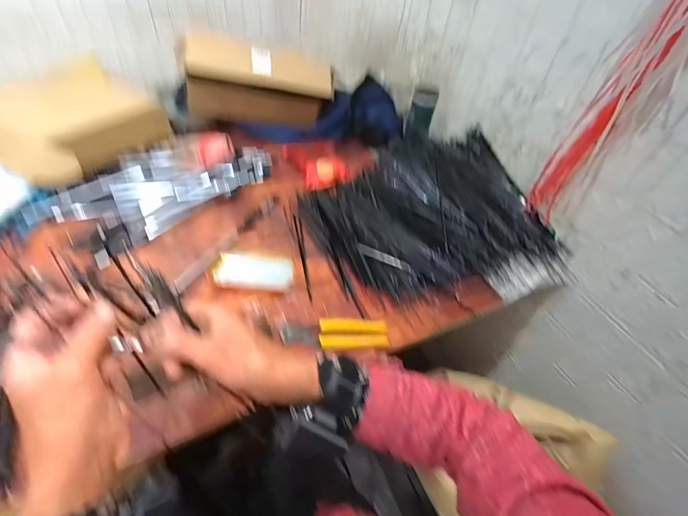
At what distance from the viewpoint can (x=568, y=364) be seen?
830 millimetres

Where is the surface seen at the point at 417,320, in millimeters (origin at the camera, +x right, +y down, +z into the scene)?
(127, 107, 588)

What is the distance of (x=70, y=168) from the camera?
665 millimetres

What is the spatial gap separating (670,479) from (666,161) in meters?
0.624

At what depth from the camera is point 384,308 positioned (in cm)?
59.5

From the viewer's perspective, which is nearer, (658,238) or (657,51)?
(657,51)

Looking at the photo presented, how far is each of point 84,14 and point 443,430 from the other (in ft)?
6.507

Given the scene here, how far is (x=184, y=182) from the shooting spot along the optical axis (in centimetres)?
72.7

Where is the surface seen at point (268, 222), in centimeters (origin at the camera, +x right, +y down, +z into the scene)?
(-15.5, -7.3, 71.1)

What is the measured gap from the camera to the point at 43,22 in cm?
139.5

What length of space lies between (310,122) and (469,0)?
0.454 m

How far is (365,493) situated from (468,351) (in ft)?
1.799

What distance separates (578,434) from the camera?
688 mm

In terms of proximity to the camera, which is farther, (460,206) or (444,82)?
(444,82)

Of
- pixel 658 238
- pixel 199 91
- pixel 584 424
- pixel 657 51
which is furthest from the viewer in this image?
pixel 199 91

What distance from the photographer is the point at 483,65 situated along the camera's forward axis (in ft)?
2.471

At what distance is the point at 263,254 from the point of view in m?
0.636

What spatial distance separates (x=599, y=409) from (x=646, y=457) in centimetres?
11.0

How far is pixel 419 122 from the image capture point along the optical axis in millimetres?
830

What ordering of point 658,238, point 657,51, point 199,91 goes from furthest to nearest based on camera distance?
point 199,91, point 658,238, point 657,51

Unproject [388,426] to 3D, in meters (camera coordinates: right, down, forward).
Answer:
(0.042, 0.160, 0.325)

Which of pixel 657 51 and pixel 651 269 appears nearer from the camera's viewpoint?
pixel 657 51

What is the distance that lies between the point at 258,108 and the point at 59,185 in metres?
0.466
